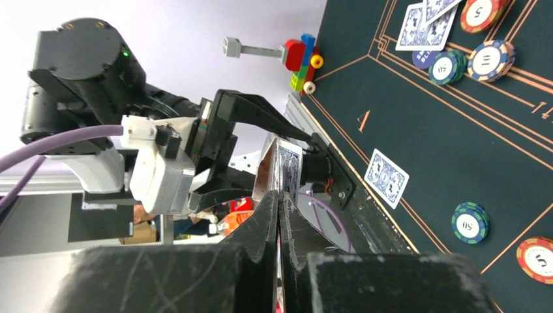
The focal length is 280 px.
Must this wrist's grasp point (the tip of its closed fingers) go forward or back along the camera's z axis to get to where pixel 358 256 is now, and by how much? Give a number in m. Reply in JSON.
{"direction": "back", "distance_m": 0.115}

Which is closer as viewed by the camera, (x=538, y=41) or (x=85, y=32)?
(x=85, y=32)

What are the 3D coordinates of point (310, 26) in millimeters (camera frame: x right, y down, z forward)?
(72, -331, 696)

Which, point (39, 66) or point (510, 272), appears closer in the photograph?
point (39, 66)

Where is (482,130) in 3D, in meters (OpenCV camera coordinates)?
(0.227, -0.034, 0.316)

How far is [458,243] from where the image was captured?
1.130 ft

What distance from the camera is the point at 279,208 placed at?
114 millimetres

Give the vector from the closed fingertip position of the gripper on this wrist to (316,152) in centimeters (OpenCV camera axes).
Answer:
(7.9, -4.3, 47.7)

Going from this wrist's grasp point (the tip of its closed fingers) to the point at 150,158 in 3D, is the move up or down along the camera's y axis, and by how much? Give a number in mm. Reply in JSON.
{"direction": "up", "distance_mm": 27}

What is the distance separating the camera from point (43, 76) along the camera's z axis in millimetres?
208

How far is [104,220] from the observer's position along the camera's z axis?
1.251 metres

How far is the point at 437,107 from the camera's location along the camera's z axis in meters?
0.370

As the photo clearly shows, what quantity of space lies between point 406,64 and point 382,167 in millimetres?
162

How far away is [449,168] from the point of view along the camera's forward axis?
1.163 ft

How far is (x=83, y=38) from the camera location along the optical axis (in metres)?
0.209

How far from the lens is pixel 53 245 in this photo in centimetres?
251.5

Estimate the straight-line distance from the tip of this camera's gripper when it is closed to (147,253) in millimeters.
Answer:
117

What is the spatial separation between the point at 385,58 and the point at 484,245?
305 mm

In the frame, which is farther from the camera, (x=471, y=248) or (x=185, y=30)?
(x=185, y=30)

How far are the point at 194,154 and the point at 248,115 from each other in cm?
5.9

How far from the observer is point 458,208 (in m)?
0.339

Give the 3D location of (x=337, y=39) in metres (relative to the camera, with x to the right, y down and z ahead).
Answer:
(0.117, -0.253, 0.590)

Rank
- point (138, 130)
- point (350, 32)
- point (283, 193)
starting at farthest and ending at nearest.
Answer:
1. point (350, 32)
2. point (138, 130)
3. point (283, 193)

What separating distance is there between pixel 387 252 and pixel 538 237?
8.71 inches

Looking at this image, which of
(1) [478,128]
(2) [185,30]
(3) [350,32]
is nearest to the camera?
(1) [478,128]

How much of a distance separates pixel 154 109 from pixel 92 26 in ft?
0.260

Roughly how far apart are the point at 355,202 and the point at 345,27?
348 mm
